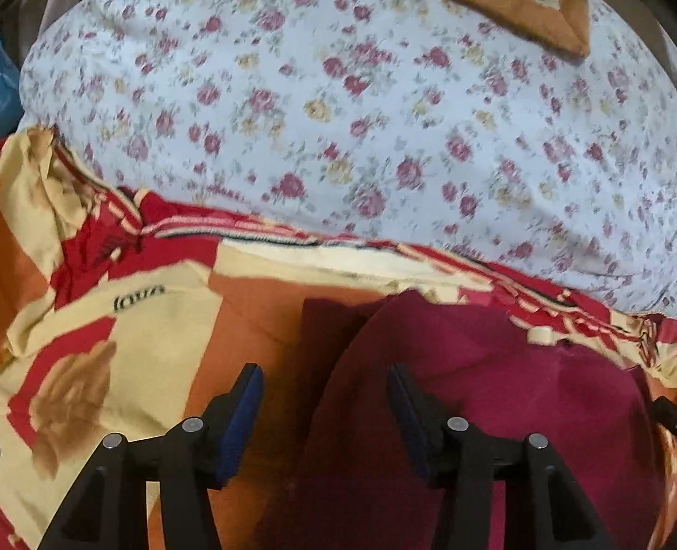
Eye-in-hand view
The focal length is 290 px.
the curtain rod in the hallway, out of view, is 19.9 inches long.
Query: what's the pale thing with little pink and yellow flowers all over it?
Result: it's a piece of floral fabric, like a sheet or cover.
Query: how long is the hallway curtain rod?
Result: 19.9 inches
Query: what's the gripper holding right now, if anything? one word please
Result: nothing
Query: Between the spot at <173, 216> and the spot at <268, 347>, what's closest to the camera?
Result: Of the spot at <268, 347> and the spot at <173, 216>, the one nearer the lens is the spot at <268, 347>.
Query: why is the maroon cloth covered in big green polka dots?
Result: it isn't, the maroon cloth is plain with no polka dots.
